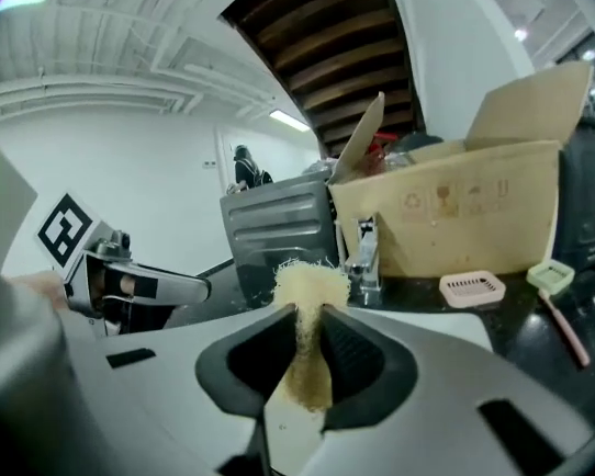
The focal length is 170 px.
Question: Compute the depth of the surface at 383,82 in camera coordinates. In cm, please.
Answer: 112.0

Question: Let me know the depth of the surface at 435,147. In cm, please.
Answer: 56.4

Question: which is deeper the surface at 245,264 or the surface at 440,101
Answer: surface at 440,101

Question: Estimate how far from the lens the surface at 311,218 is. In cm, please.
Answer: 57.9

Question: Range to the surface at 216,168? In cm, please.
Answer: 215.3

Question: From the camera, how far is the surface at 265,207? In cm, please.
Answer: 62.9

